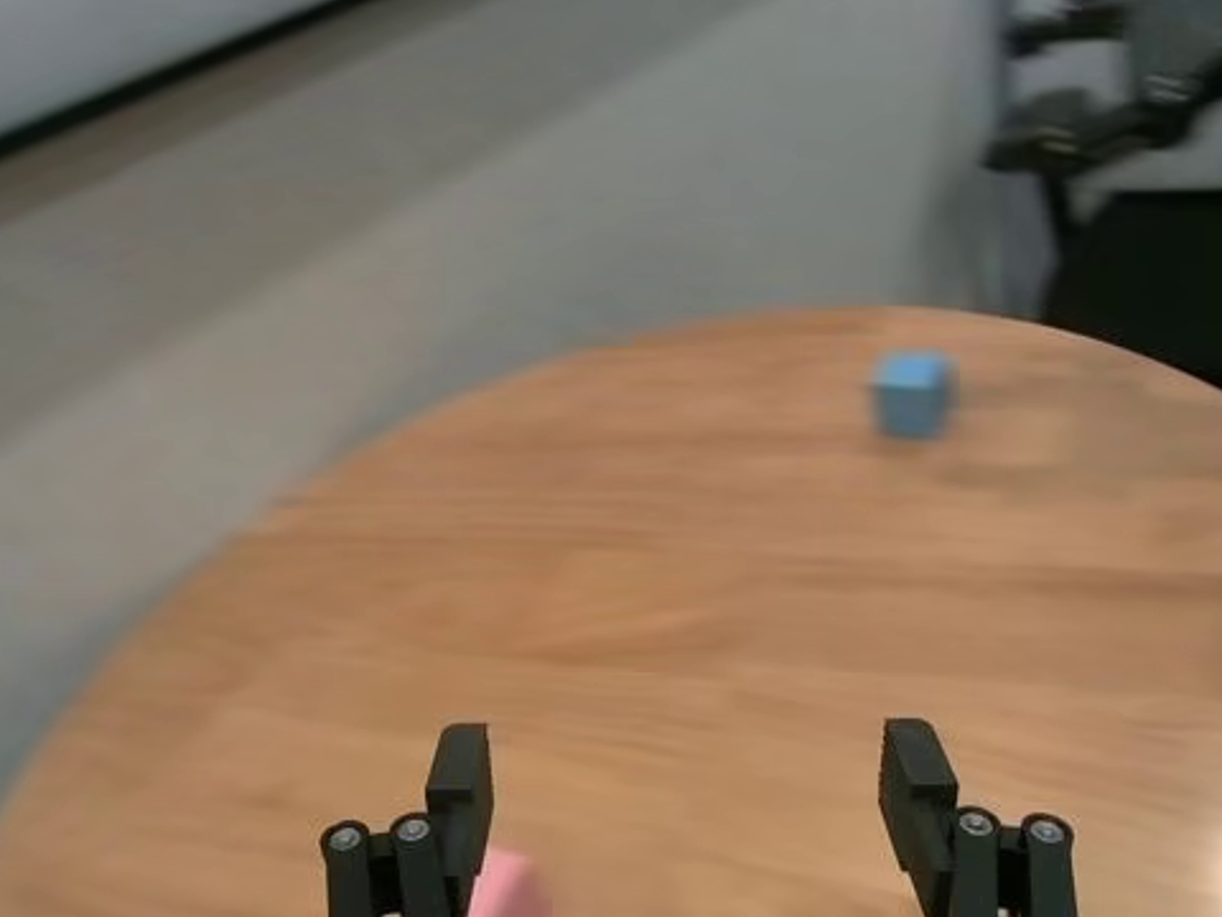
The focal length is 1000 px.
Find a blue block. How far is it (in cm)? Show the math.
Position in the image: (915, 385)
Opposite edges: (915, 352), (915, 436)
Apparent size = 436 - 352 = 84 px
Actual size ≈ 4.1 cm
Distance from the camera = focal length * actual size / apparent size = 1000 * 4.1 / 84 = 48.8 cm
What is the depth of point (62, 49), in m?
0.481
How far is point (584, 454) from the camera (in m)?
0.565
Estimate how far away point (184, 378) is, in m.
0.572
